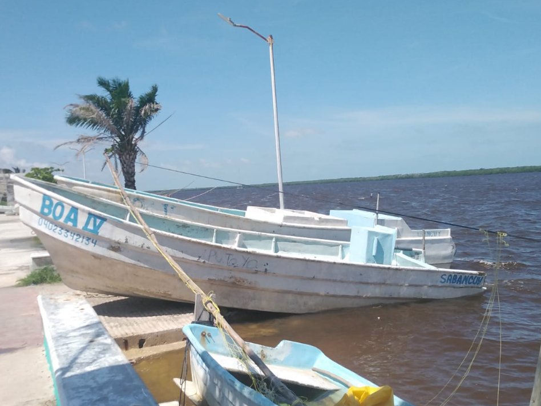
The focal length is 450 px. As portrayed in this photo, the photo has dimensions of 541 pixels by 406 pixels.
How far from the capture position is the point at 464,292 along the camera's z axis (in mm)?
10934

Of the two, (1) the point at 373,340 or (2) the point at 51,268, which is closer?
(1) the point at 373,340

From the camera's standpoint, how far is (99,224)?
7794 millimetres

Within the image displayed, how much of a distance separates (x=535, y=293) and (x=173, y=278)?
930 cm

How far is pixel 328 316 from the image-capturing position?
9.57 m

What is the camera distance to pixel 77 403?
3727mm

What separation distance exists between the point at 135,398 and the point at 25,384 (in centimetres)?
226

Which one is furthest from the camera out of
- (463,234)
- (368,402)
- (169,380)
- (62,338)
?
(463,234)

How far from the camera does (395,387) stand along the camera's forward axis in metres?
6.76

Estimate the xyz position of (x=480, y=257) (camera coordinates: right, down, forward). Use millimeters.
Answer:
(7856, 2054, 16802)

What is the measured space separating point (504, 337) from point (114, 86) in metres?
13.0

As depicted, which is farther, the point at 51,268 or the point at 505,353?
the point at 51,268

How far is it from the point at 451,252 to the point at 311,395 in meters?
9.93

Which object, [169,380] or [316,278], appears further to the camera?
[316,278]

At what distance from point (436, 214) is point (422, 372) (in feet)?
79.5

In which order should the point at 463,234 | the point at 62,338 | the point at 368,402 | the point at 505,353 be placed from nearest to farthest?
the point at 368,402 → the point at 62,338 → the point at 505,353 → the point at 463,234

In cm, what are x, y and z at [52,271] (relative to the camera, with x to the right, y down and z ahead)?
(-551, 174, 1126)

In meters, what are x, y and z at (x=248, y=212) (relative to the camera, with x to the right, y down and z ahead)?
(-0.60, 0.27, 12.14)

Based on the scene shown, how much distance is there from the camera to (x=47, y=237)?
314 inches

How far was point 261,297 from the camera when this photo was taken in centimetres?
900

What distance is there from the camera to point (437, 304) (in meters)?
10.6

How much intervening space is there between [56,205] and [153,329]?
9.08 feet

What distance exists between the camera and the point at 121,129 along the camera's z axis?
14.3 meters
